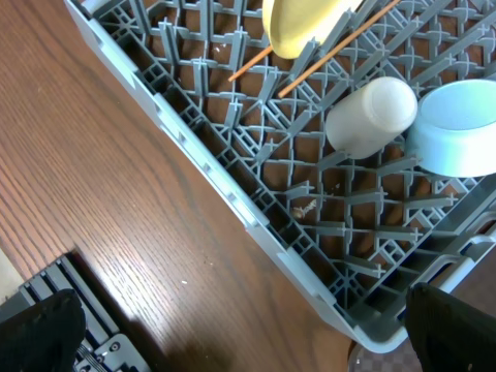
What is the vertical displacement of the yellow plate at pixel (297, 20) from the gripper axis in the gripper's own frame? Use a full sentence.
On the wrist cam picture, the yellow plate is away from where the fingers aim, vertically, by 8 centimetres up.
how far till the fingertips are even with the yellow plate
Use a full sentence.
In the gripper's forward direction, the gap from the tips to the yellow plate measures 34 centimetres.
gripper has to go left to reach the yellow plate?
No.
